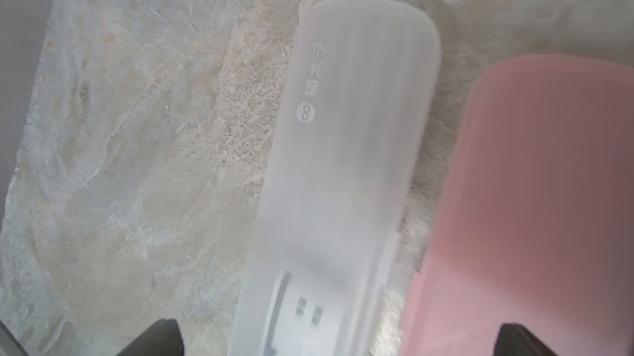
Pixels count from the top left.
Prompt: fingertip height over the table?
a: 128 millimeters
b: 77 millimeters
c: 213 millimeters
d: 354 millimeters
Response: b: 77 millimeters

